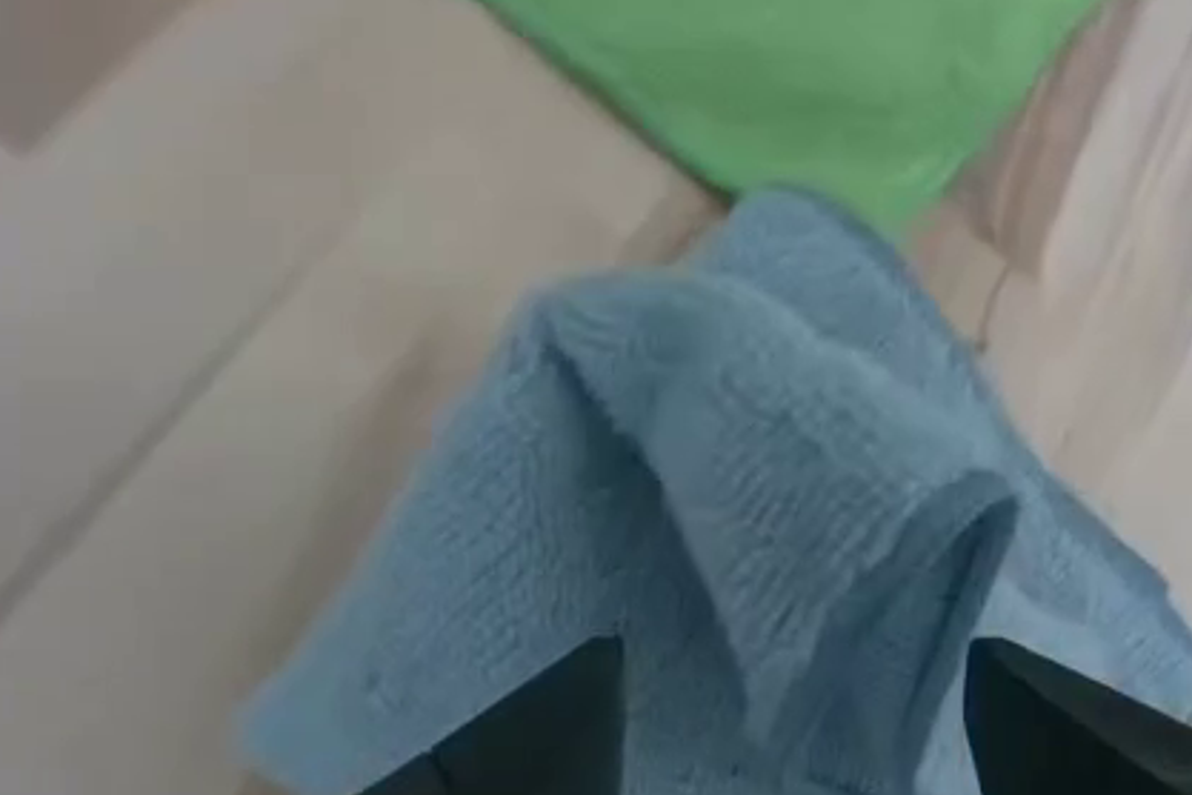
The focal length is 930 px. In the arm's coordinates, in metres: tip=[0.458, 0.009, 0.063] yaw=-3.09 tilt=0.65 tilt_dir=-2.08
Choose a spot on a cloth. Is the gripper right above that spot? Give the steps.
Cloth: pixel (736, 481)
Where the gripper would land: (623, 671)
Error right in the image ≈ -0.001 m
Error up in the image ≈ 0.025 m
Image right, in the arm's axes = (cos(yaw), sin(yaw)) = (cos(-3.09), sin(-3.09)) = (-0.999, -0.052)
Image up, in the arm's axes = (-sin(yaw), cos(yaw)) = (0.052, -0.999)
Move = error right × image right + error up × image up = -0.001 × (-0.999, -0.052) + 0.025 × (0.052, -0.999) = (0.002, -0.025) m
Target = tip + move = (0.458, 0.009) + (0.002, -0.025) = (0.460, -0.016) m
Distance to move = √(0.002² + (-0.025)²) = 0.025 m
Lined up (within 0.02 m)? 0.025 ≥ 0.02, so no
